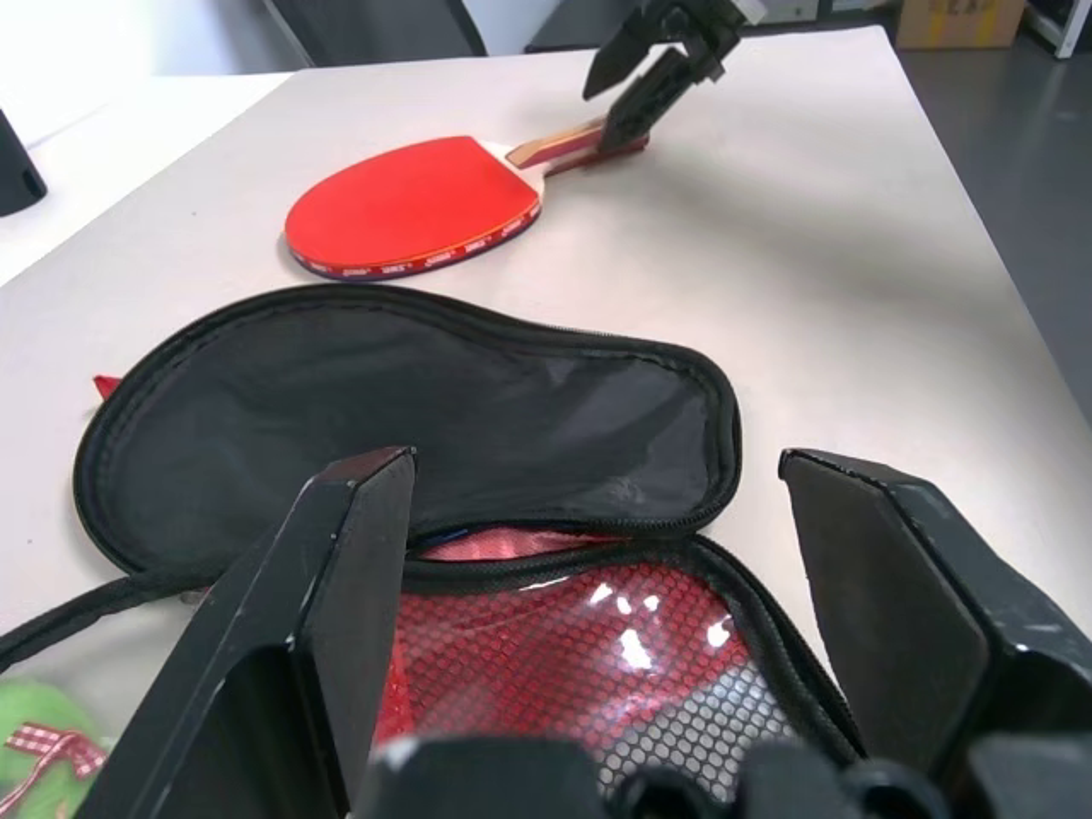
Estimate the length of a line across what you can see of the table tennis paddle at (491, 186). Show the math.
Physical size ≈ 24.0 cm
Edges: (289, 244), (645, 143)
Apparent size = √((645 - 289)² + (244 - 143)²) = 370 px
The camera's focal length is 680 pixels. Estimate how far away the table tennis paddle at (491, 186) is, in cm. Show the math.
Distance from the camera = focal length · physical size / apparent size = 680 · 24.0 / 370 = 44.1 cm
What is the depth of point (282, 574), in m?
0.065
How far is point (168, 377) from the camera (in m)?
0.299
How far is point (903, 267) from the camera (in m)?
0.313
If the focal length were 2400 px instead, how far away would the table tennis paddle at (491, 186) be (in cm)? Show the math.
Distance from the camera = focal length · physical size / apparent size = 2400 · 24.0 / 370 = 155.7 cm
